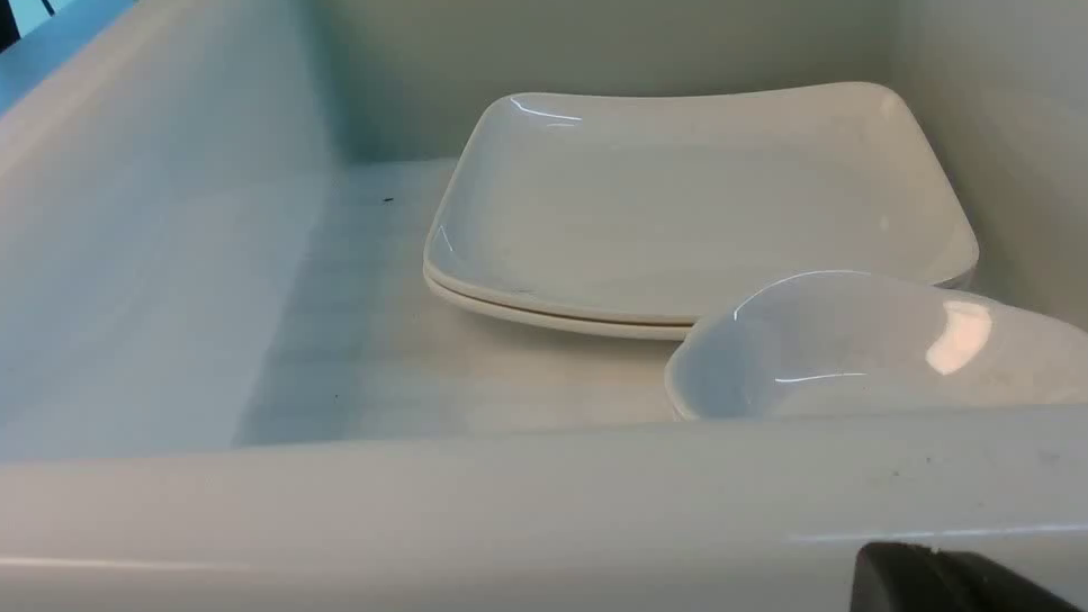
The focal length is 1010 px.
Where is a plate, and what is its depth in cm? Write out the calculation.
Position in the image: (634, 207)
Edge pixels: (438, 214), (955, 198)
Apparent size = √((955 − 438)² + (214 − 198)²) = 517 px
Real size ≈ 22.9 cm
Distance from the camera = focal length × real size / apparent size = 1010 × 22.9 / 517 = 44.7 cm
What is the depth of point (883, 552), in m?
0.11
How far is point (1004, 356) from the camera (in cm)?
32.8
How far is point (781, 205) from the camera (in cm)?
47.8
